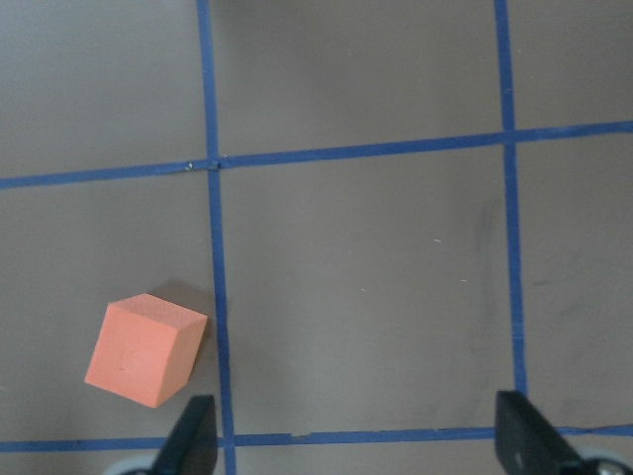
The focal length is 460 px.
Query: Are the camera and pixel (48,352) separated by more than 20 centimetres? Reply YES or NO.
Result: YES.
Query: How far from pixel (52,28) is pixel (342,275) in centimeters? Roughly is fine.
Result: 33 centimetres.
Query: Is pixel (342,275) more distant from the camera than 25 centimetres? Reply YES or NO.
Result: YES.
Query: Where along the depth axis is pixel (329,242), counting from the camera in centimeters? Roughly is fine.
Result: 38 centimetres.
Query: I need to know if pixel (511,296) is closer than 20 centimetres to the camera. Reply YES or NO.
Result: NO.
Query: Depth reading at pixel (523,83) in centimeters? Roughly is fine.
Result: 36 centimetres.
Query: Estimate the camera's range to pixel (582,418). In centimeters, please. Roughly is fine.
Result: 36 centimetres.
